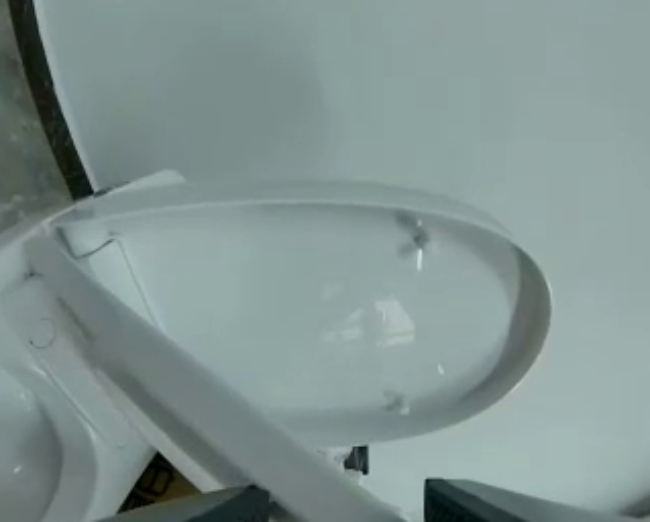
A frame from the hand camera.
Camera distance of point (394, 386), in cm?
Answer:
39.8 centimetres
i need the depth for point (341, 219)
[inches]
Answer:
11.5 inches
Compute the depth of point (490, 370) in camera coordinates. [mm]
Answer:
373 millimetres
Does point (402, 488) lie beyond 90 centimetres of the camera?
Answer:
yep
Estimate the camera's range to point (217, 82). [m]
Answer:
0.494 metres
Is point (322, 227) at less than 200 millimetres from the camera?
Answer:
nope
